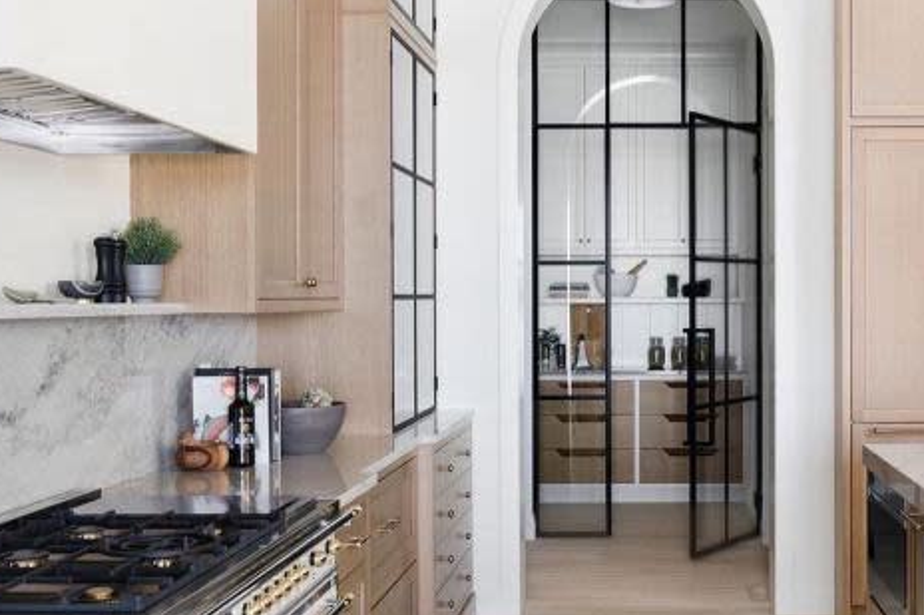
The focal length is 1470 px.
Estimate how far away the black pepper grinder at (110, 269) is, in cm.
329.9
